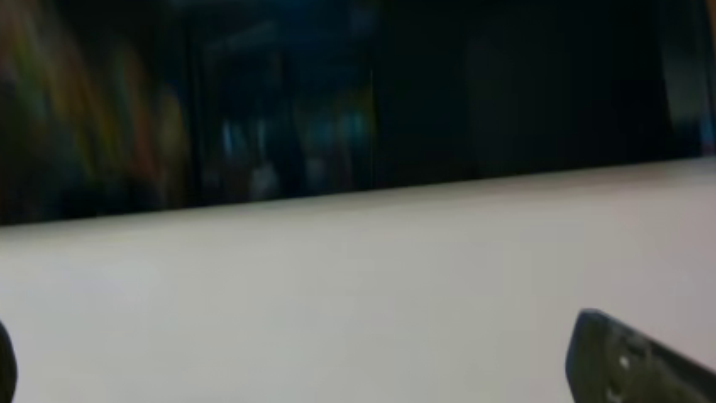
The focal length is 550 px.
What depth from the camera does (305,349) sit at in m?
0.672

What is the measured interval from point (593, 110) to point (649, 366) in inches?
26.05

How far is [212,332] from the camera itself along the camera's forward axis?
65.8 cm

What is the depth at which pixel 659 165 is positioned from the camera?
71.0cm

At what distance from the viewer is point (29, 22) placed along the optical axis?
0.601 m

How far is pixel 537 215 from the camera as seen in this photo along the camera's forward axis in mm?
698

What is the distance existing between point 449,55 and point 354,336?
0.354 meters

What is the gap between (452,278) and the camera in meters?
0.689

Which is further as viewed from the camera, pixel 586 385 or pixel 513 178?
pixel 513 178

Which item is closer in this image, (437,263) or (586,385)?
(586,385)

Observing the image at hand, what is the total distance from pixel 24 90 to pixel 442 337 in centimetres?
58.7

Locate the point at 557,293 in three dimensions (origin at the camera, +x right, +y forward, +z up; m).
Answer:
(0.235, 0.704, -0.109)

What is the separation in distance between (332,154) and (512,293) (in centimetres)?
27.2

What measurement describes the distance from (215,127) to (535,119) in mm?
380

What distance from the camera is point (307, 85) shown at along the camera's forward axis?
0.646 metres

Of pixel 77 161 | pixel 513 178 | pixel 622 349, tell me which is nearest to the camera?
pixel 622 349

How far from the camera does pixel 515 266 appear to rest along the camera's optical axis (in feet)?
2.287

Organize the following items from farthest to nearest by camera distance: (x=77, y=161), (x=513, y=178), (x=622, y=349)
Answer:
1. (x=513, y=178)
2. (x=77, y=161)
3. (x=622, y=349)

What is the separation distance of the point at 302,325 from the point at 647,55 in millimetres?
520

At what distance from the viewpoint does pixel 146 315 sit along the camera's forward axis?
2.125ft

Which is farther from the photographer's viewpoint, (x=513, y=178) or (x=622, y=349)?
(x=513, y=178)

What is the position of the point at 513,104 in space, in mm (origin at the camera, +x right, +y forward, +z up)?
(182, 675, 116)

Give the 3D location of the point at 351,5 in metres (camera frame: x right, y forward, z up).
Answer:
(-0.009, 0.642, 0.231)
